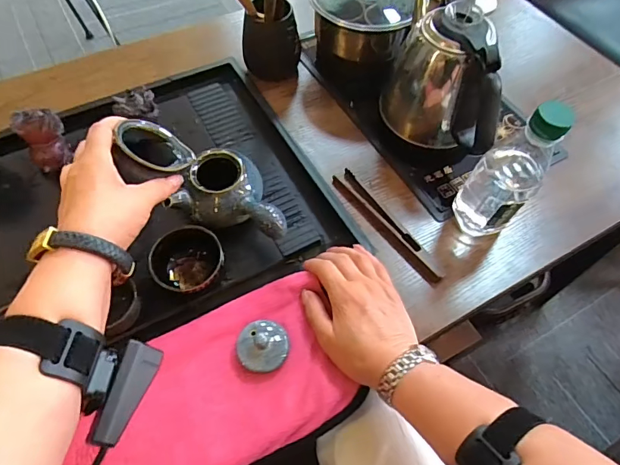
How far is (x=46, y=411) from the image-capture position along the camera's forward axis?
24.2 cm

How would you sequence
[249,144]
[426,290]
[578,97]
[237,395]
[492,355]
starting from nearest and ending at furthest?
[237,395], [426,290], [249,144], [578,97], [492,355]

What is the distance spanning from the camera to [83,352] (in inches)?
10.74

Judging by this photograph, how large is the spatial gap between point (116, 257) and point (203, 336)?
146 millimetres

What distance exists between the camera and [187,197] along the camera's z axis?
46.9 cm

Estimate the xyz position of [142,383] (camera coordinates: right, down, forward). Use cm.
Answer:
(-12.0, 10.8, 31.5)

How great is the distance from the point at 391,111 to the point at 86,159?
37.3cm

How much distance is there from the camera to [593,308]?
3.368ft

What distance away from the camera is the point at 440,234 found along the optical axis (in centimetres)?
51.0

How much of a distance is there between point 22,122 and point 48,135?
0.093 ft

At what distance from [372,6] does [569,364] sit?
0.869 metres

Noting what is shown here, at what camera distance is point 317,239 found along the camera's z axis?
20.44 inches

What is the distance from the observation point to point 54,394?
0.819 feet

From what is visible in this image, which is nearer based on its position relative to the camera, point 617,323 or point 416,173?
point 416,173

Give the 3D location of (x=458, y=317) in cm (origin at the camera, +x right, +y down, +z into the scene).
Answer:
(15.3, 8.8, 45.5)

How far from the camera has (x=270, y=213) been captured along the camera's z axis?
448 millimetres

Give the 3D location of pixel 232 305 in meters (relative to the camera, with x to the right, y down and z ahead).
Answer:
(-0.079, 0.075, 0.452)

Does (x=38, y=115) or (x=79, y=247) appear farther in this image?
(x=38, y=115)

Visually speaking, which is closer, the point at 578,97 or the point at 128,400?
the point at 128,400

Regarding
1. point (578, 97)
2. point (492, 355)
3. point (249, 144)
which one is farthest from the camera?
point (492, 355)

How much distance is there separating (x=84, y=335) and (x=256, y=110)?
0.424 metres

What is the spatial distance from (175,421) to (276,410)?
91 mm

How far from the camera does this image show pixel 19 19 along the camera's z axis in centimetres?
158.6
